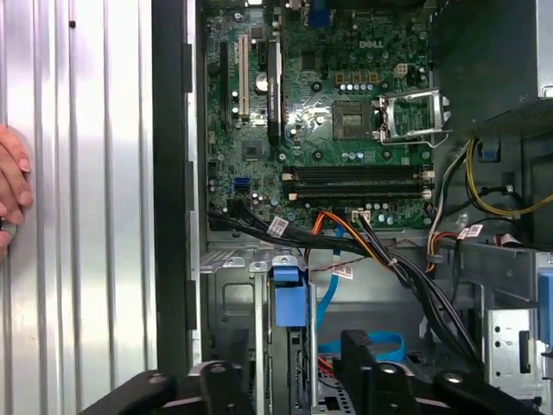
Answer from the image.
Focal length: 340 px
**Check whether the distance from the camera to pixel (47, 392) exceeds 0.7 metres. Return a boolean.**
false

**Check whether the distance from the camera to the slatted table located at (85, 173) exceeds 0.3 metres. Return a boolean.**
true

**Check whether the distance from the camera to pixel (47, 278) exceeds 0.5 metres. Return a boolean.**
false

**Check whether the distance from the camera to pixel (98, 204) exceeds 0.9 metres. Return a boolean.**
false

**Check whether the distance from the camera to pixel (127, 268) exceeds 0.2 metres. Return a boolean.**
true

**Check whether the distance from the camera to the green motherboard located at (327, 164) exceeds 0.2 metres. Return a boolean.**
true

